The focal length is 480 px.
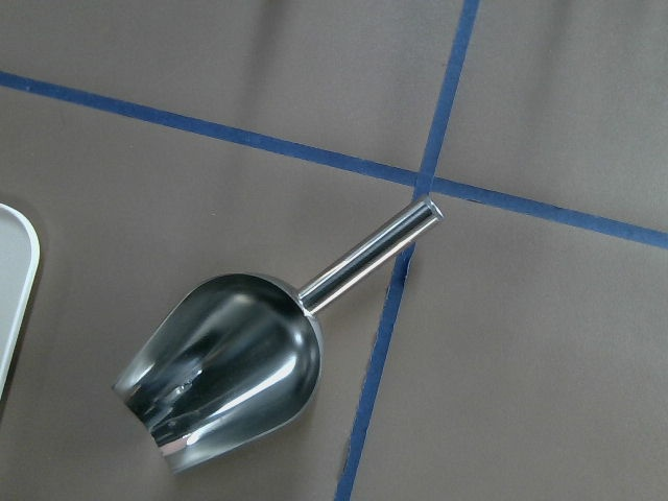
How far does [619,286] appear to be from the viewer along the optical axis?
0.315 m

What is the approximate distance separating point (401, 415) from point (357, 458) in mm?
41

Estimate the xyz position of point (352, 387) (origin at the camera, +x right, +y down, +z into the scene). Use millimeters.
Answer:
(11, 93, 322)

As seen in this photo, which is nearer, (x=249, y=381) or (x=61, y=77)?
(x=249, y=381)

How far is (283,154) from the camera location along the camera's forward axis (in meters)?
0.331

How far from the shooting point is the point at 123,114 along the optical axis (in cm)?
33.9

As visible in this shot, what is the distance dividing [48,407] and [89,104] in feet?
0.699

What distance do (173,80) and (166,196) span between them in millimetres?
82

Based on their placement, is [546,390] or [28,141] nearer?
[546,390]

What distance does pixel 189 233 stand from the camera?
33.3cm

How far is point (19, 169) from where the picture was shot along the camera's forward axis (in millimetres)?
341

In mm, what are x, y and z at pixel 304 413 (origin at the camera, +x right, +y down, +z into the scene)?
(-21, 111, 323)

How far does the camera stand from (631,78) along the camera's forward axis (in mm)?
320

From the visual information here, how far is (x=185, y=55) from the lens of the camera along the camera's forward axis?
33.8 cm

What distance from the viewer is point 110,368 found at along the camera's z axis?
332 millimetres

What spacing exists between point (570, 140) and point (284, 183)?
0.634 feet

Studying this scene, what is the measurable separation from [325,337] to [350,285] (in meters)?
0.061

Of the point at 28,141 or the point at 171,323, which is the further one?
the point at 28,141

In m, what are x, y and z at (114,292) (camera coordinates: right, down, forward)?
(-0.153, 0.030, 0.334)

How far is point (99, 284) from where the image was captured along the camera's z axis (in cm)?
33.4

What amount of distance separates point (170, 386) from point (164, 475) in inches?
2.80
